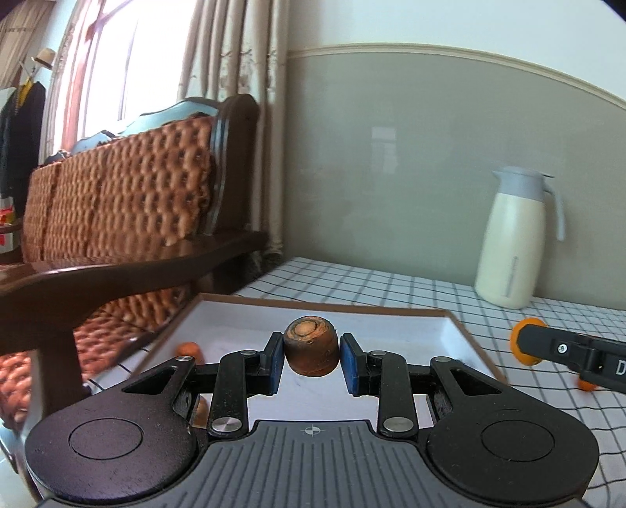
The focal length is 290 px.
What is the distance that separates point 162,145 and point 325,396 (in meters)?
0.688

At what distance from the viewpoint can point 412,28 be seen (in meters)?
0.517

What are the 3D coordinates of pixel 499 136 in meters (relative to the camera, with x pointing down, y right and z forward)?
(-0.303, 0.424, 0.516)

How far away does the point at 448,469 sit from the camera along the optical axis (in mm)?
43

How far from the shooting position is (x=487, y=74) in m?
0.480

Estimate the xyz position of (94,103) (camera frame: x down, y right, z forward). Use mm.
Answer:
(-964, -1265, 1130)

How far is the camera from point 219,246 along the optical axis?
52.4cm

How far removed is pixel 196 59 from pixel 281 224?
556mm

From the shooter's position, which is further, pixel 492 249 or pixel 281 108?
pixel 281 108

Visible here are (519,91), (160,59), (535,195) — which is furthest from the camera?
(160,59)

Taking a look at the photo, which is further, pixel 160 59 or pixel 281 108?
pixel 160 59

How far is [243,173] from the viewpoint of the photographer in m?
0.652

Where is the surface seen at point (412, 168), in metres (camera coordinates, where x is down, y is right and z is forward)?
(-0.232, 0.226, 0.614)

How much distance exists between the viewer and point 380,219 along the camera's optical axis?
67.0 cm

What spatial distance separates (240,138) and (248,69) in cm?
21.7

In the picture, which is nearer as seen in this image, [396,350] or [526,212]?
[396,350]

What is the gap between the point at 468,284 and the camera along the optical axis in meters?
0.622

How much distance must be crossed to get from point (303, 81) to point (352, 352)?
0.743 m

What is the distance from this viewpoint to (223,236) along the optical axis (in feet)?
1.908

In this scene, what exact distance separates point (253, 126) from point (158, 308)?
19.42 inches

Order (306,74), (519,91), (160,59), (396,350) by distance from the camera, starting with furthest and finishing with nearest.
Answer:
(160,59) → (306,74) → (519,91) → (396,350)

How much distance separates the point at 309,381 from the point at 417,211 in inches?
19.39

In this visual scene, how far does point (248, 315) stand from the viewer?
365mm
